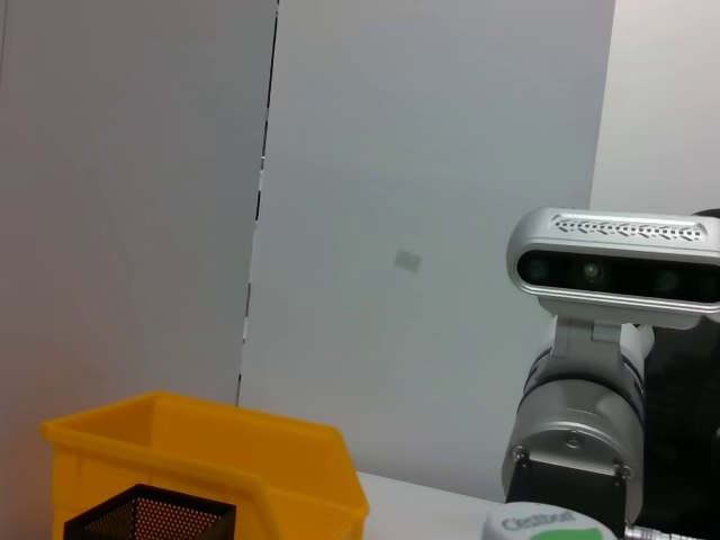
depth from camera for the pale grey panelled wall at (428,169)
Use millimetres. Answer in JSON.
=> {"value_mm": 822}
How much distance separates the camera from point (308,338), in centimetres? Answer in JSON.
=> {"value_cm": 85.8}
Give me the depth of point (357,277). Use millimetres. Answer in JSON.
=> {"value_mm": 843}
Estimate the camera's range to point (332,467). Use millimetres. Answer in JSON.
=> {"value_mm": 566}
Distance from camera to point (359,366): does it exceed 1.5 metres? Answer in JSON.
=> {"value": false}
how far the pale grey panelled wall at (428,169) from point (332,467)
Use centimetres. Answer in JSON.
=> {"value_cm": 39.8}
